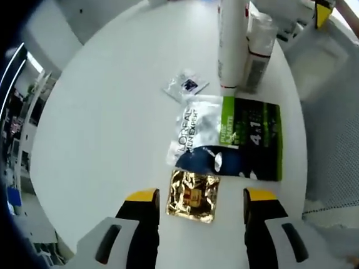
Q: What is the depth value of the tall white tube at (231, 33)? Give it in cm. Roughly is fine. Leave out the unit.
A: 8
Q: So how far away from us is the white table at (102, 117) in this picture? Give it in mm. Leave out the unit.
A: 248
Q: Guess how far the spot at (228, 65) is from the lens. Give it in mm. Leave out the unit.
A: 127
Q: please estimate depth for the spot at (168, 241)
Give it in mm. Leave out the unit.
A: 142
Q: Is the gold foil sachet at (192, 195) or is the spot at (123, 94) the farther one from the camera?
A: spot at (123, 94)
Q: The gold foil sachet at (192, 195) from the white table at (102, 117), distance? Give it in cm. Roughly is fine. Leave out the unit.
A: 23
